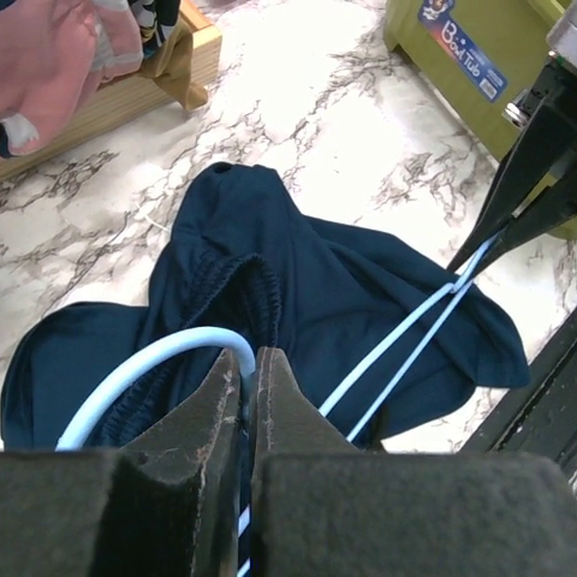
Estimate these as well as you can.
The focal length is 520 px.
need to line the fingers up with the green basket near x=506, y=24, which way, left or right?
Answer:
Right, I think.
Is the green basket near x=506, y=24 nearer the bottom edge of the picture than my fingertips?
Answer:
No.
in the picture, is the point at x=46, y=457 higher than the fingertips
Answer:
No.
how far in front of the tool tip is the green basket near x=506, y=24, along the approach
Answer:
Roughly 37.2 cm.
